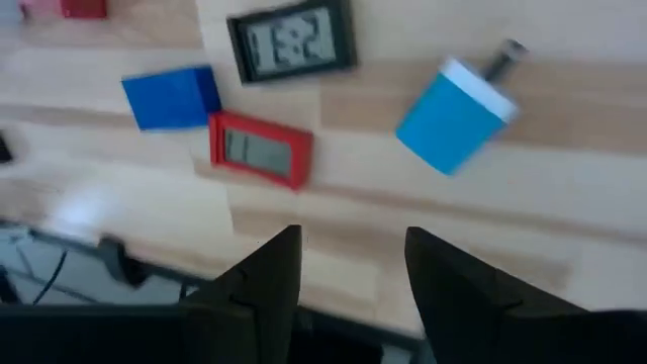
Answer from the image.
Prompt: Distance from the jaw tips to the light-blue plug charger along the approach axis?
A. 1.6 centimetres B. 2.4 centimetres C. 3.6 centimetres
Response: C

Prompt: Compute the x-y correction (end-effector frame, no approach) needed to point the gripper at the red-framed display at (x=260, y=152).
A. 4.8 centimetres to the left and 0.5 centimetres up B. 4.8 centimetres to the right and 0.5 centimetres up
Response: A

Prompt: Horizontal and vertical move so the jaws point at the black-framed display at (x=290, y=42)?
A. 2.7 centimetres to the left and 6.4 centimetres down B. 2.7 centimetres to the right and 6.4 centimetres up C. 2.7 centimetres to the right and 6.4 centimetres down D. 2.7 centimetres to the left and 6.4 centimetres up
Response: D

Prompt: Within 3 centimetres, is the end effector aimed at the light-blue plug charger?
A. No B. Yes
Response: A

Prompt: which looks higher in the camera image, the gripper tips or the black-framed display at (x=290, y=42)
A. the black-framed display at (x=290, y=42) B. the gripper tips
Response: A

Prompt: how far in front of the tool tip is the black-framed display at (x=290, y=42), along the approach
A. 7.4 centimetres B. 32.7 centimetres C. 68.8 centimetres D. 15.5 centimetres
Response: A

